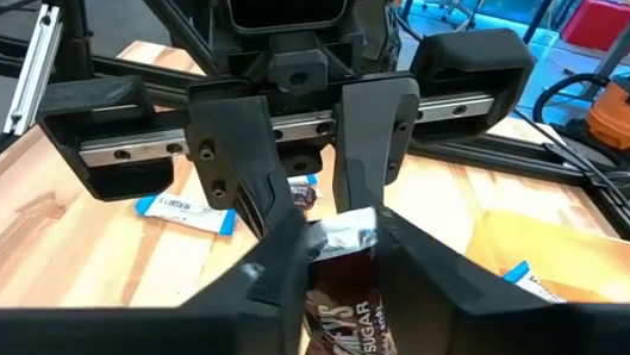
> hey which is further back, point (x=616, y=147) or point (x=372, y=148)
Point (x=616, y=147) is the more distant one.
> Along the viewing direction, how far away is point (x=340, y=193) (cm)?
I'd estimate 14.4 cm.
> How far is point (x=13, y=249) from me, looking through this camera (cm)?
Depth: 31.2 cm.
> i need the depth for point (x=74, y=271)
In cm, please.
I'd estimate 31.0 cm.
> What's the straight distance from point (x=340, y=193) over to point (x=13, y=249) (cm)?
They're about 30.8 cm apart.
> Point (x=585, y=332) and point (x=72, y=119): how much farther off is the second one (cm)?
That's about 9.3 cm.
